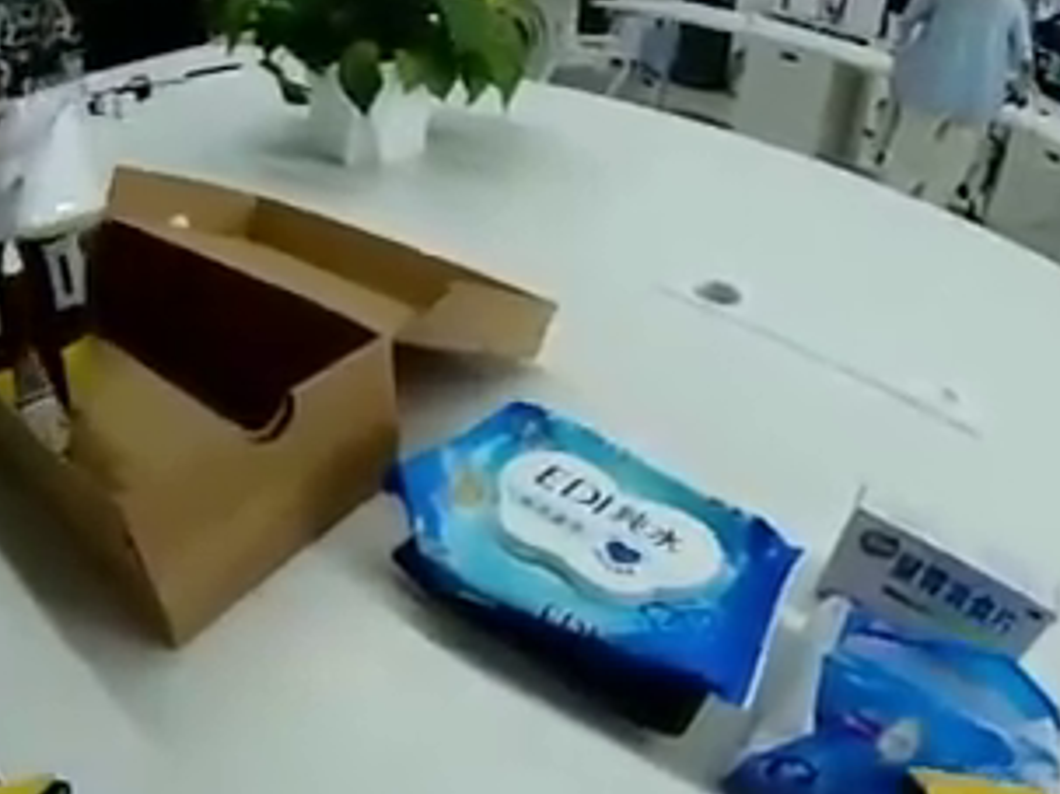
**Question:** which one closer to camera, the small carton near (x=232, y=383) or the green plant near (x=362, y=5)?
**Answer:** The small carton.

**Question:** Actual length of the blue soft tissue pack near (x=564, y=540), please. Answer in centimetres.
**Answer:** Around 17.4 cm.

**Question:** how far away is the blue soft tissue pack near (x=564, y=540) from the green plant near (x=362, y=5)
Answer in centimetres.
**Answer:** Around 61.7 cm.

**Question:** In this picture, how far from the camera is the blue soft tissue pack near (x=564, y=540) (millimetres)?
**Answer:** Around 310 mm.

